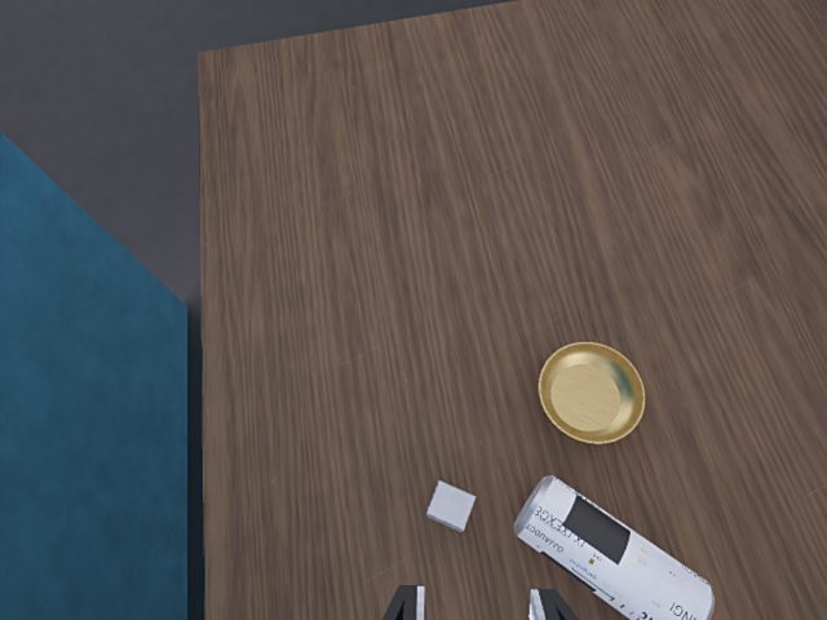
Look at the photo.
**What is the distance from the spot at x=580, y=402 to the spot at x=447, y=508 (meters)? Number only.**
0.156

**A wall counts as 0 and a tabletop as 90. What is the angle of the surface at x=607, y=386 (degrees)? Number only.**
89

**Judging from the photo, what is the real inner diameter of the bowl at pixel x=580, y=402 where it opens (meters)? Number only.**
0.084

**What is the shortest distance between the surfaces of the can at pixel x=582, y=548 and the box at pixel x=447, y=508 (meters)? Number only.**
0.035

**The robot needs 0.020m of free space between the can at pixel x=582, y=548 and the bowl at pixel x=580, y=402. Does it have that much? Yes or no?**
Yes.

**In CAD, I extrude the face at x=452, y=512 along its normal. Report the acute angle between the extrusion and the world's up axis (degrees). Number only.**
0

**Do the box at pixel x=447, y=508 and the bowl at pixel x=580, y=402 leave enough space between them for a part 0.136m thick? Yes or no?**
No.

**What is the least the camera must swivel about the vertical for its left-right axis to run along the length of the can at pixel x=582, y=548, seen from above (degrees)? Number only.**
36

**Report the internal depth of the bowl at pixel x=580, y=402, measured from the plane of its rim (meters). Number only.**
0.020

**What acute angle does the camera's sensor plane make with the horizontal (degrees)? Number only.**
24

